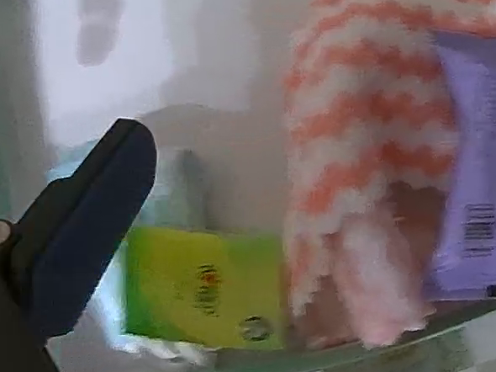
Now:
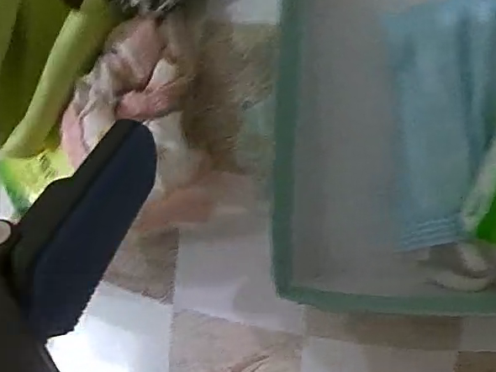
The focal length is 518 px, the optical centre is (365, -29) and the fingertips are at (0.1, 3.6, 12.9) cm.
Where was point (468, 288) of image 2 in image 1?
[178, 371]
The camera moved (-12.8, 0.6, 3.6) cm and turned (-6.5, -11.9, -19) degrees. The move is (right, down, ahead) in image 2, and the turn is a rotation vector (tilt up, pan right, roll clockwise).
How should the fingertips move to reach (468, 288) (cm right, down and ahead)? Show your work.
In image 1: (178, 371)
Lens distortion: too large to triangulate
Estimated depth ≈ 16.1 cm
Right of the camera ≈ 3.8 cm
Down from the camera ≈ 11.5 cm
Offset = (right, down, depth) - fingertips = (3.8, 11.5, 16.1) - (0.1, 3.6, 12.9) = (3.7, 7.9, 3.2) cm
Between the fingers? no
